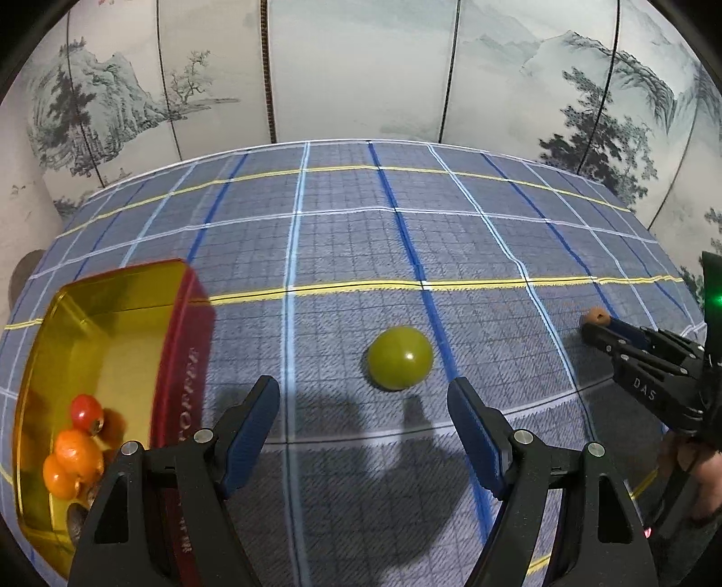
<question>How wide should I open the fingers to get around the green fruit? (in centimetres)</question>
<answer>It's about 3.7 centimeters across.</answer>
